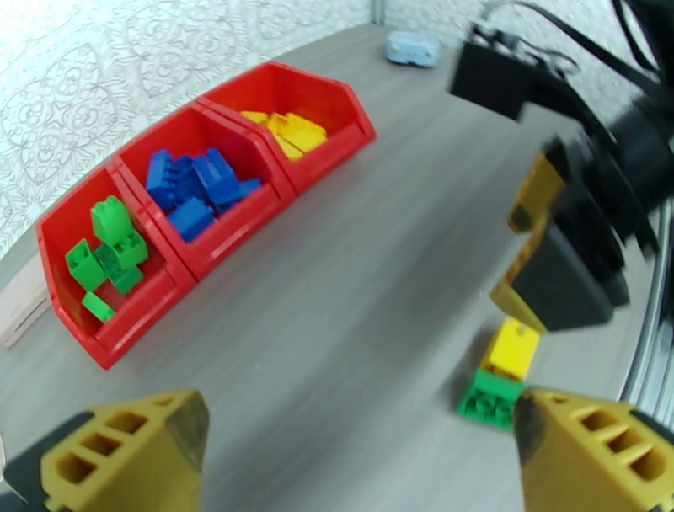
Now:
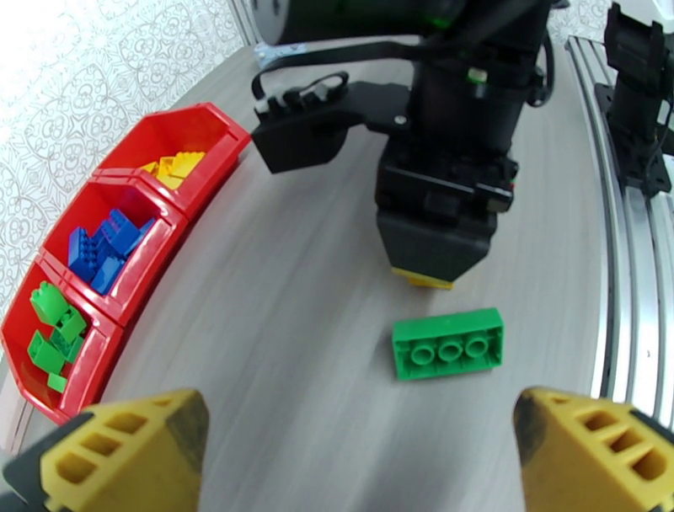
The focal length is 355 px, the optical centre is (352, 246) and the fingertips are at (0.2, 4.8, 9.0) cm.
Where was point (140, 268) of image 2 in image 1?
[235, 226]
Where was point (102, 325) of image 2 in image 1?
[175, 271]
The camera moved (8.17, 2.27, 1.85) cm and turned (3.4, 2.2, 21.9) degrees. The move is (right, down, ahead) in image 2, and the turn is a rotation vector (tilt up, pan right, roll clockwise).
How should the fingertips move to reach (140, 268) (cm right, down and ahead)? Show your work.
In image 1: (235, 226)
Lens distortion: too large to triangulate
Estimated depth ≈ 27.2 cm
Right of the camera ≈ -19.1 cm
Down from the camera ≈ 2.0 cm
From the fingertips = (right, down, depth) - fingertips = (-19.1, 2.0, 27.2) - (0.2, 4.8, 9.0) = (-19.3, -2.8, 18.2) cm
Between the fingers? no
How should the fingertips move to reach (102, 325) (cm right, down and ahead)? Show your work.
In image 1: (175, 271)
Lens distortion: too large to triangulate
Estimated depth ≈ 23.5 cm
Right of the camera ≈ -21.4 cm
Down from the camera ≈ 6.8 cm
From the fingertips = (right, down, depth) - fingertips = (-21.4, 6.8, 23.5) - (0.2, 4.8, 9.0) = (-21.6, 2.0, 14.5) cm
Between the fingers? no
